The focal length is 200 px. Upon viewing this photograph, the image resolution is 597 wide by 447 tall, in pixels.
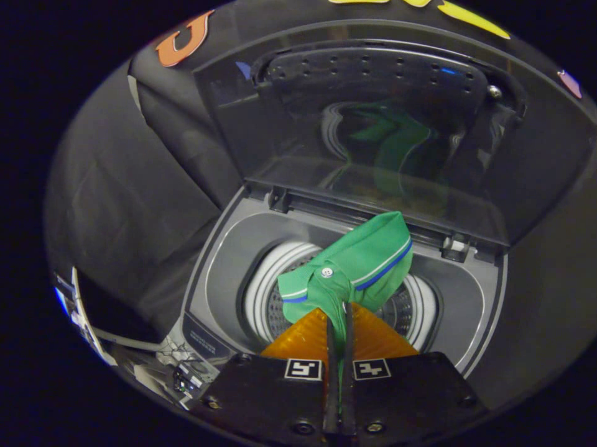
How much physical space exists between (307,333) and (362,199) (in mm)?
176

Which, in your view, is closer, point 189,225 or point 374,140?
point 374,140

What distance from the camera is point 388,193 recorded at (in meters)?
0.194

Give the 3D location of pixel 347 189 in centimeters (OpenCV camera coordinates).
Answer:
(5.4, -4.5, 22.2)

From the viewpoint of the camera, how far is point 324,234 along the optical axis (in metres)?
0.288

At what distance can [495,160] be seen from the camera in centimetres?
9.3

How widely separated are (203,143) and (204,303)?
0.757 m

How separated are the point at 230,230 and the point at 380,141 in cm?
24.4

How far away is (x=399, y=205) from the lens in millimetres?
201

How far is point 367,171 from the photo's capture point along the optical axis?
0.183 m

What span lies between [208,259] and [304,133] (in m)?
0.239

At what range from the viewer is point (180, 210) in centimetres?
89.8

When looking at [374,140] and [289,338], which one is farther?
[374,140]

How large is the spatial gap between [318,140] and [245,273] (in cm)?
24.9

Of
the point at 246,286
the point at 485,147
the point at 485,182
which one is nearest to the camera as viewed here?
the point at 485,147

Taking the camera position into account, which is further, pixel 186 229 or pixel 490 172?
pixel 186 229

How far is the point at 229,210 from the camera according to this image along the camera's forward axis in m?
0.317

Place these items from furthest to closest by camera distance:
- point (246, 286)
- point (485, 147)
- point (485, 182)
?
point (246, 286), point (485, 182), point (485, 147)

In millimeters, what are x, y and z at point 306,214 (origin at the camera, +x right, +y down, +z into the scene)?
(12, -15, 293)

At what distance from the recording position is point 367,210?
0.770 ft

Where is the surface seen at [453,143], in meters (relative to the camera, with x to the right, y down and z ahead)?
(0.109, -0.071, 0.107)

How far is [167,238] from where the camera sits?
35.95 inches

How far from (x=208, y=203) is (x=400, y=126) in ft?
3.402
